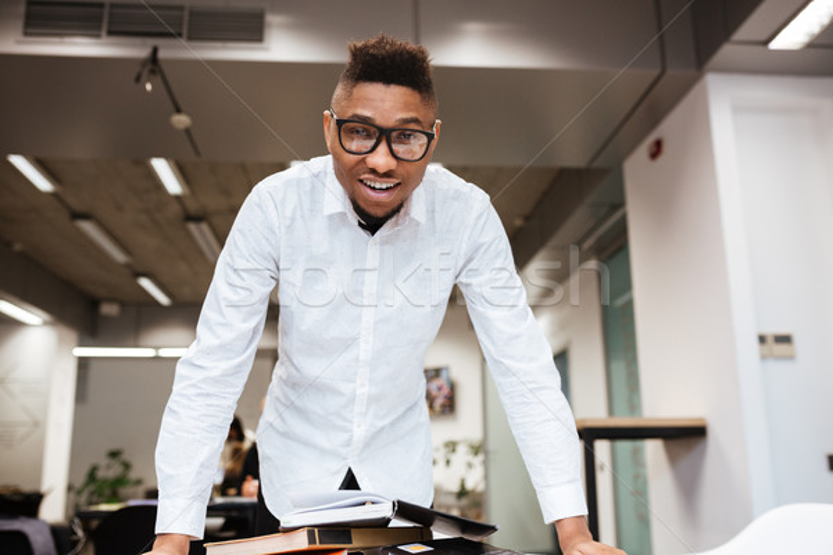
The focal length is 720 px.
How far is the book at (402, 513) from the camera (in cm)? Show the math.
Endpoints: (282, 517), (498, 528)
Physical size ≈ 22.3 cm
Size in pixels = √((498 - 282)² + (528 - 517)²) = 216 px
Depth = focal length · physical size / size in pixels = 720 · 22.3 / 216 = 74.3 cm
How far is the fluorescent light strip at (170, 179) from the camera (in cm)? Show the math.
Endpoints: (158, 157), (181, 196)
Physical size ≈ 29.3 cm
Size in pixels = √((181 - 158)² + (196 - 157)²) = 45 px
Depth = focal length · physical size / size in pixels = 720 · 29.3 / 45 = 468.8 cm
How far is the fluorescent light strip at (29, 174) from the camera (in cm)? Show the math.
Endpoints: (11, 154), (52, 192)
Physical size ≈ 36.8 cm
Size in pixels = √((52 - 11)² + (192 - 154)²) = 56 px
Depth = focal length · physical size / size in pixels = 720 · 36.8 / 56 = 473.1 cm
